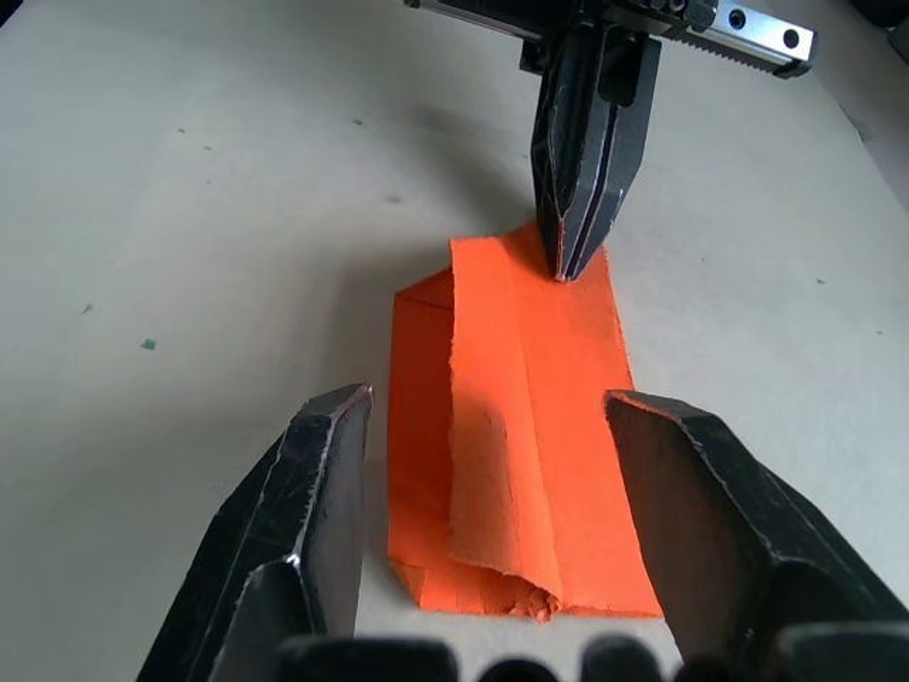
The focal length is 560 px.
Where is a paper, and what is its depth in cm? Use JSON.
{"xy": [509, 512], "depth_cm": 12.0}
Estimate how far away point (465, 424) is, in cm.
12.7
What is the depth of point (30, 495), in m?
0.096
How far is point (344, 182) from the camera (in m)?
0.166
